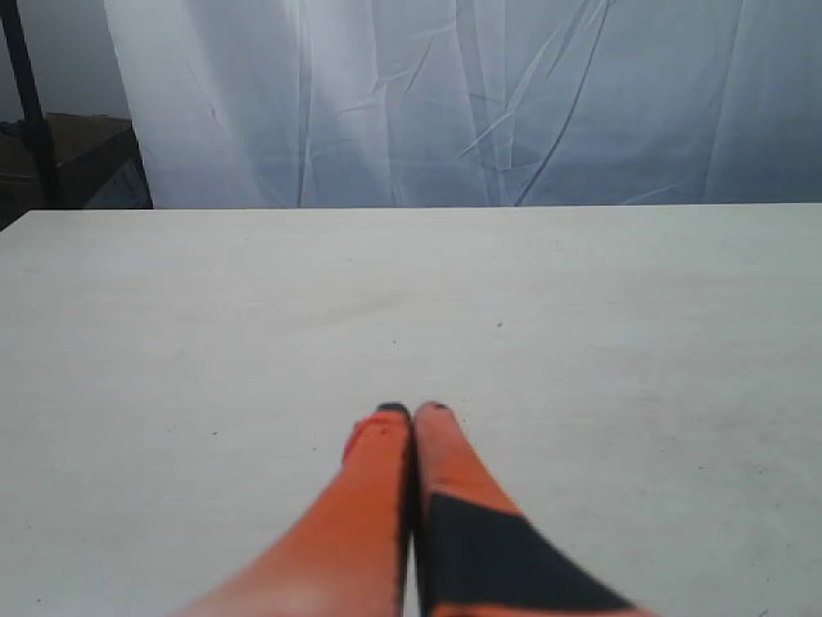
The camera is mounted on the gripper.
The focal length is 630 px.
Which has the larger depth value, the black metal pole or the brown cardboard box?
I think the brown cardboard box.
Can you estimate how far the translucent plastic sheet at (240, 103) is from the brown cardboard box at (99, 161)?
That's roughly 25.2 centimeters.
